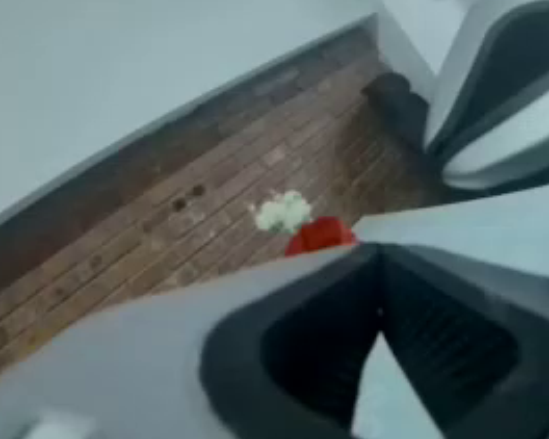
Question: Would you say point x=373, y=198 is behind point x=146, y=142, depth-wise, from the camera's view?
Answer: Yep

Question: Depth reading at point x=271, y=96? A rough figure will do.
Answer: 117 cm

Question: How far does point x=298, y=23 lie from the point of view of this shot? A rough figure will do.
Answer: 106 cm

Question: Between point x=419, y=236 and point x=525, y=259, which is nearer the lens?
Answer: Point x=525, y=259

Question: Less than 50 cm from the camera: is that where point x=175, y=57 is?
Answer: Nope

